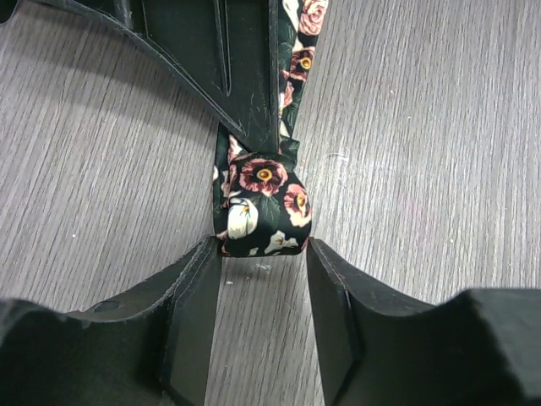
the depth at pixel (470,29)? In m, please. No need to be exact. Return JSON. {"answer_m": 0.21}
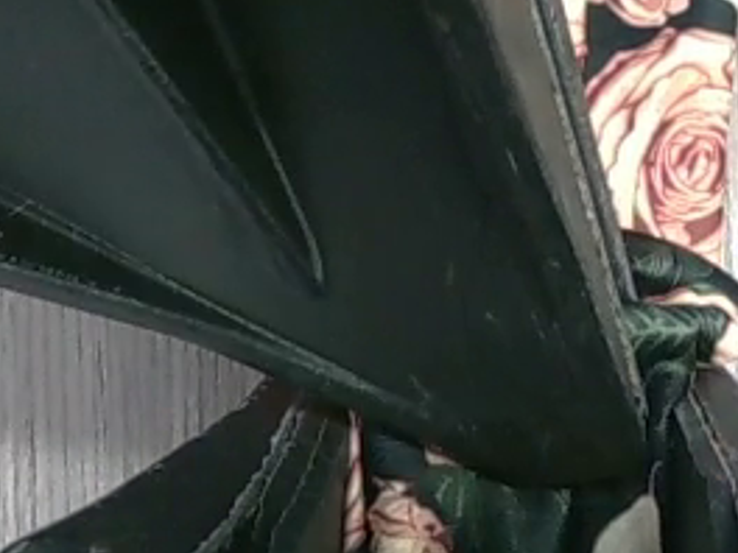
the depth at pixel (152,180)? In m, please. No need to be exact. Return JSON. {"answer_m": 0.09}
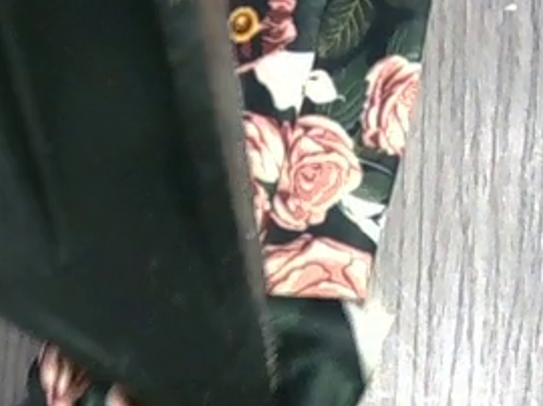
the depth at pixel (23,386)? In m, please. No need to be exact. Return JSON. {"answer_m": 0.15}
